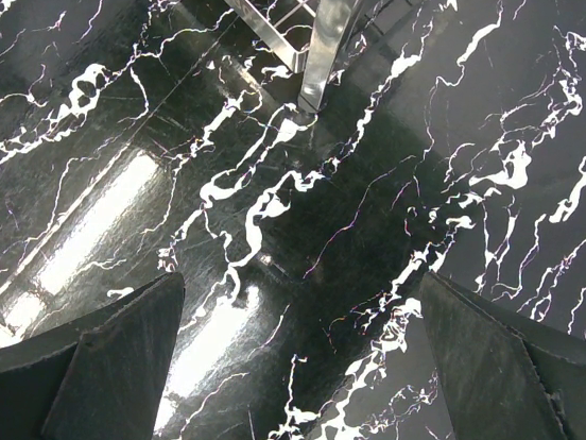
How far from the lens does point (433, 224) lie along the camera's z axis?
0.330 m

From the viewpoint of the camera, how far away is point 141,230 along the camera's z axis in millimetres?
323

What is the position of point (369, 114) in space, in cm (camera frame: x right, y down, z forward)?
(6.2, -8.5, 33.5)

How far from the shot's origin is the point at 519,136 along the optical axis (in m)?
0.337

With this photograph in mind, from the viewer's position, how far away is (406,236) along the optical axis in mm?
328

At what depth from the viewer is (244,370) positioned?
1.041 ft

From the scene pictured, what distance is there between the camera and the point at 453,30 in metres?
0.343

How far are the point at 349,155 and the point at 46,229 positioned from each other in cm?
24.2

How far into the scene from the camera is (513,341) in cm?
8.2

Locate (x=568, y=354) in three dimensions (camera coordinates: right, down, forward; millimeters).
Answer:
(50, 24, 72)

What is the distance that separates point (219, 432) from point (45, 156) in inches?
9.85

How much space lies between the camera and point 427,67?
0.339m

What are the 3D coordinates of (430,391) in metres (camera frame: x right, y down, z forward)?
(0.108, 0.135, 0.319)

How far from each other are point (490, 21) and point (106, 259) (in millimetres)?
367

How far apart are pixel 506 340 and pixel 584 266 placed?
1.032ft

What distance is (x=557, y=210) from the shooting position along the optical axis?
333mm

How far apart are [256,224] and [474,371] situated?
24.0 centimetres

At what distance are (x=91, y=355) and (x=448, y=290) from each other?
3.66 inches
